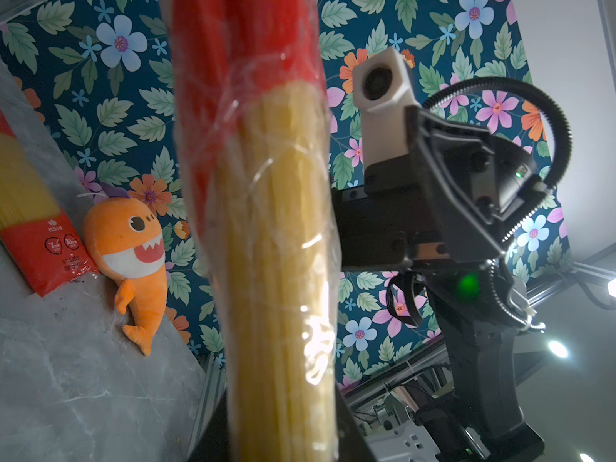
The distance between the camera and the surface at (182, 330) comes out to 57.6 centimeters.
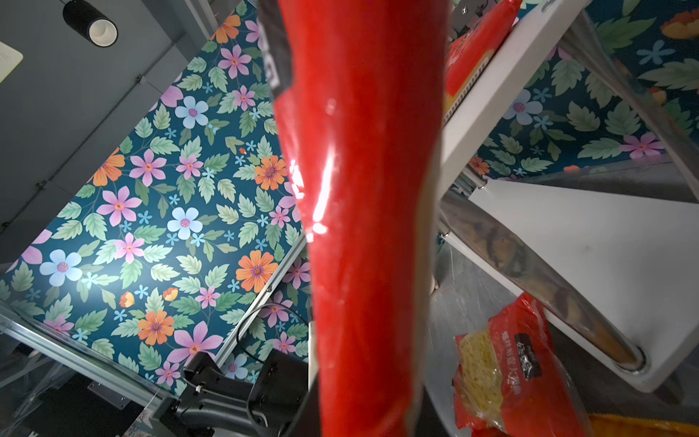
The distance between the camera and the surface at (155, 360) comes out to 68.1 centimeters.
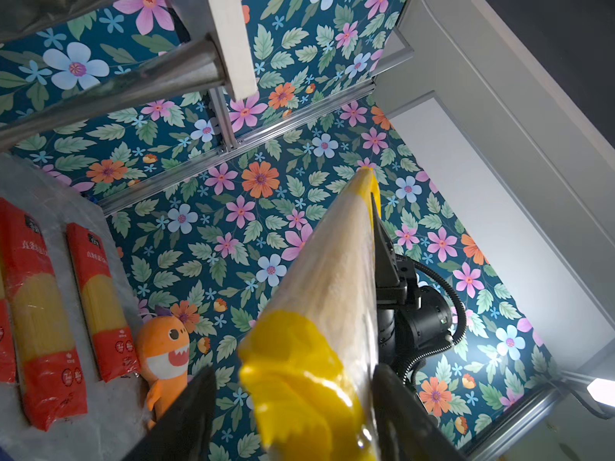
The distance between the camera and the surface at (444, 189) comes out to 90.5 centimeters.
